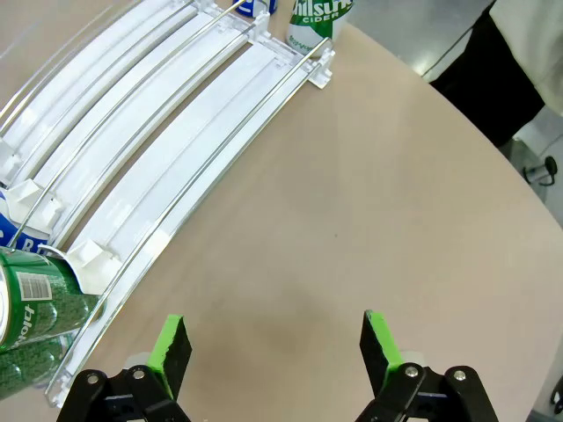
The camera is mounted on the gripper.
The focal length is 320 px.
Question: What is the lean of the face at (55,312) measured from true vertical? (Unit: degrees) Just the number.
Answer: 2

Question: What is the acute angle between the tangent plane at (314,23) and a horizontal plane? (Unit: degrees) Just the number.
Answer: 90

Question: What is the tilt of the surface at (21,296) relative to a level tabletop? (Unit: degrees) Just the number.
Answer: 90

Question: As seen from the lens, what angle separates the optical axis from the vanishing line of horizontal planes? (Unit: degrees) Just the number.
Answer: 74

